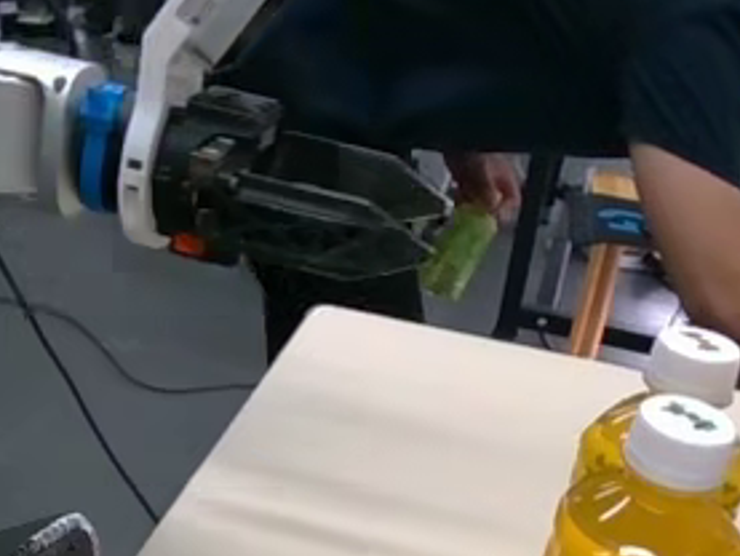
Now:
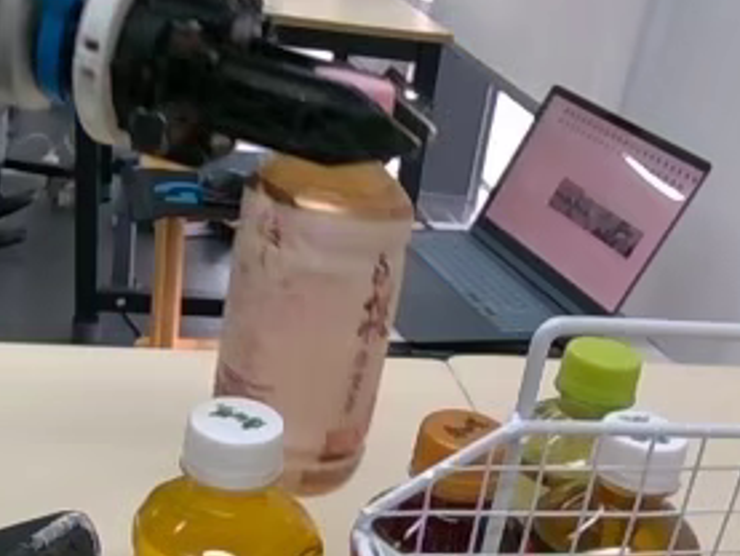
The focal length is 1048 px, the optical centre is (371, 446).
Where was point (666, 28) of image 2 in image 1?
out of view
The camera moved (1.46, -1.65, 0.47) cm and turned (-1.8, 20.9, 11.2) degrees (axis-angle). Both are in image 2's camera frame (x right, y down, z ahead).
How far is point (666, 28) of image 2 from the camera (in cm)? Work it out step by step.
In image 1: out of view, so can't triangulate
Estimated depth ≈ 126.4 cm
